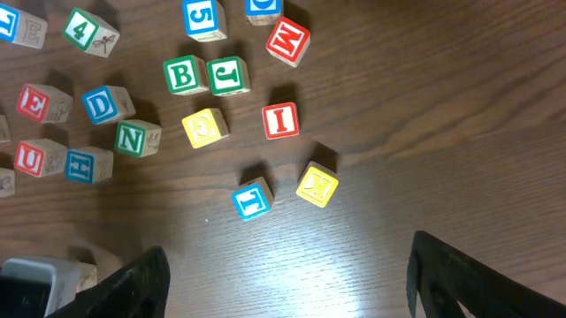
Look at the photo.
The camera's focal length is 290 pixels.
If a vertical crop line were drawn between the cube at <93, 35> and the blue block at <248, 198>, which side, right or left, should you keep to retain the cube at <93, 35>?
Left

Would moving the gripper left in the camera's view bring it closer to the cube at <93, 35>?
Yes

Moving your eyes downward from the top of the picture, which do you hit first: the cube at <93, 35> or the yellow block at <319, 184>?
The cube

